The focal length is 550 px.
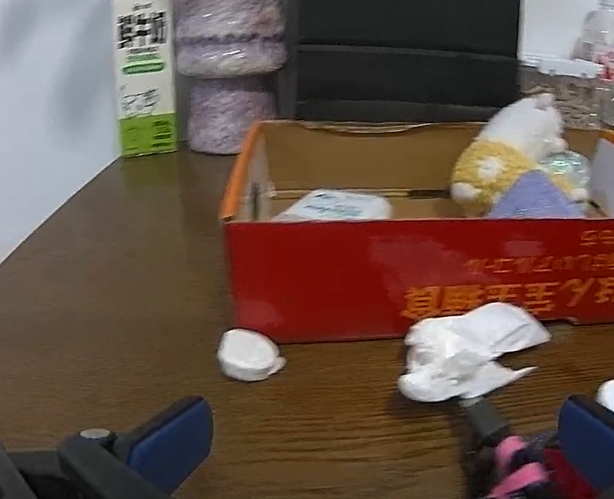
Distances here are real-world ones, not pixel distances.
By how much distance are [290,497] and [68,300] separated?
0.715 feet

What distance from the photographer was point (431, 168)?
0.475 metres

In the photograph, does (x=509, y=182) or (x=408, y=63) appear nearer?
(x=509, y=182)

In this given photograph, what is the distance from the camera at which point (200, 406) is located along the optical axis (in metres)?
0.140

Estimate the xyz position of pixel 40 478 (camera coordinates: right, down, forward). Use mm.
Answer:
(-51, 42, 87)

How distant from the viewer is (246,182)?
0.331m

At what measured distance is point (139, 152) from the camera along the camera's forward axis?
0.650m

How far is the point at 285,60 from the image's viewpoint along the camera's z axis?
61.7 cm

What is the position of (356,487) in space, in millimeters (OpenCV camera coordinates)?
(17, 92, 196)

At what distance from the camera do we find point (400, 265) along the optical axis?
0.860 feet

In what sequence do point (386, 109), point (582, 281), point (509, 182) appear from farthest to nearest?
point (386, 109) > point (509, 182) > point (582, 281)

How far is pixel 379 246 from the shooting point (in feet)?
0.841

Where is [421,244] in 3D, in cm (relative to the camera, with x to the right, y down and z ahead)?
(5.4, -0.3, 25.6)

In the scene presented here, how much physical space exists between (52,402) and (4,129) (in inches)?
26.11

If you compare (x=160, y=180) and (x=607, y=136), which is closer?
(x=607, y=136)

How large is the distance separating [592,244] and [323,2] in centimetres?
42.5

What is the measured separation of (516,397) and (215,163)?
0.455 m

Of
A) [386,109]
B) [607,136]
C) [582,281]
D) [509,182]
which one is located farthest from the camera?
[386,109]

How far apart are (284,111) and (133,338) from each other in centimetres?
44.0

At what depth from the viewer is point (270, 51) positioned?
589 millimetres

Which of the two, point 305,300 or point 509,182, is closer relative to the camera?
point 305,300

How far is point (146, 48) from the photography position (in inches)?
23.63

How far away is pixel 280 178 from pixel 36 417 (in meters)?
0.301
